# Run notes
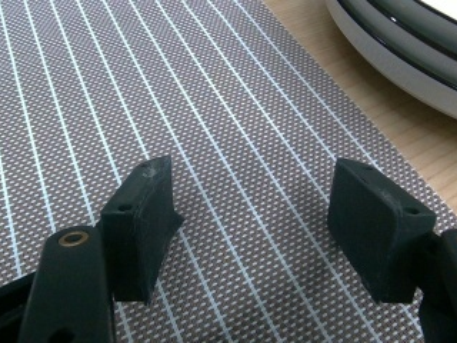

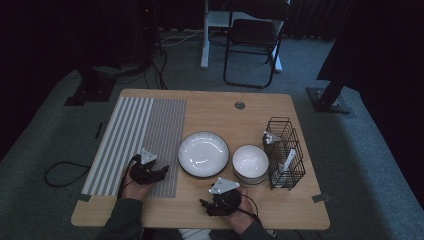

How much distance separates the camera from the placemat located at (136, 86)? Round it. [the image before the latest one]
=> The camera is 14 centimetres from the placemat located at (136, 86).
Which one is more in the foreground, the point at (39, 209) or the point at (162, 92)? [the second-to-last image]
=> The point at (39, 209), I think.
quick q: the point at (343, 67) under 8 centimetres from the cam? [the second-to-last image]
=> nope
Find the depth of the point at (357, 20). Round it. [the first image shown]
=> Maybe 11 centimetres.
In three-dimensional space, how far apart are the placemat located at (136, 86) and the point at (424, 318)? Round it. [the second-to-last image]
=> approx 13 centimetres
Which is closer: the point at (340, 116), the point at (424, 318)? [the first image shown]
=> The point at (424, 318) is closer to the camera.
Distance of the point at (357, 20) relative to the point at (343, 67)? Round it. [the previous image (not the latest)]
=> My estimate is 3 centimetres.
